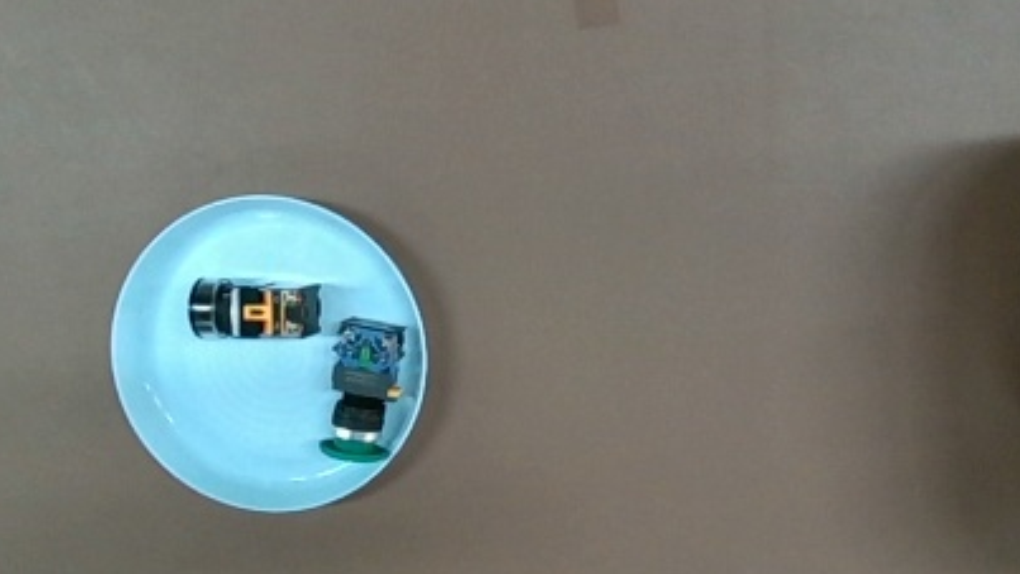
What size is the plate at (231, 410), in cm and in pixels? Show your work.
Real size ~ 18.4 cm
Opposite edges: (269, 195), (269, 509)
Size in the image = 509 - 195 = 314 px
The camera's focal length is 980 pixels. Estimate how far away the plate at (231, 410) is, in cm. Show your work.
Depth = focal length * real size / size in the image = 980 * 18.4 / 314 = 57.4 cm
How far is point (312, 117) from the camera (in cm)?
56.3
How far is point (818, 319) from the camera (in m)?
0.56
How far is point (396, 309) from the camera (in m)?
0.57
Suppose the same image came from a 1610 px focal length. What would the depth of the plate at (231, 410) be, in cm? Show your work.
Depth = focal length * real size / size in the image = 1610 * 18.4 / 314 = 94.3 cm
